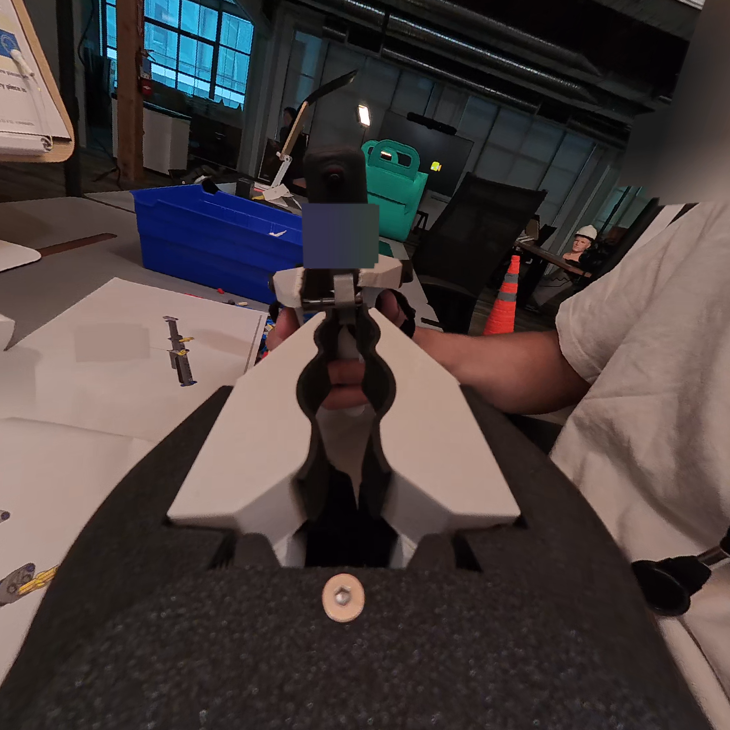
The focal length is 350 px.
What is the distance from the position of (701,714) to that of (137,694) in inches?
2.70

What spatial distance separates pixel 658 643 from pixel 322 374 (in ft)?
0.275

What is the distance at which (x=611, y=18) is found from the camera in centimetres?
357.9

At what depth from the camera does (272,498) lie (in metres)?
0.067

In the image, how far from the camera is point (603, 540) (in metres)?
0.064

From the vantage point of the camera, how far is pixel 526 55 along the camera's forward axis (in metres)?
4.280

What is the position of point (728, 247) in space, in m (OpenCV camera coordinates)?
(0.276, -0.090, 0.280)

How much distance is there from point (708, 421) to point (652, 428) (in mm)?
40

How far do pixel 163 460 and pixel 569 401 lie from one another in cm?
44.4

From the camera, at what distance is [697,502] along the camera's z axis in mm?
252

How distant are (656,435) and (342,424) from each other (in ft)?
0.824

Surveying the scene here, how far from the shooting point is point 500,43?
13.758ft

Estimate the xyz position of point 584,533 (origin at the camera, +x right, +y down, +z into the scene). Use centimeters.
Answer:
(3.8, 3.0, 6.5)

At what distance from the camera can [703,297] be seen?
11.13 inches

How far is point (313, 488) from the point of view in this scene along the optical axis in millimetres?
72

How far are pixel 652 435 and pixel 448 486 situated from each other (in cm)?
29.9

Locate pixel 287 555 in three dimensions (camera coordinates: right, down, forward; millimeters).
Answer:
(-45, 108, 201)

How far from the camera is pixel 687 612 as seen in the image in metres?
0.234
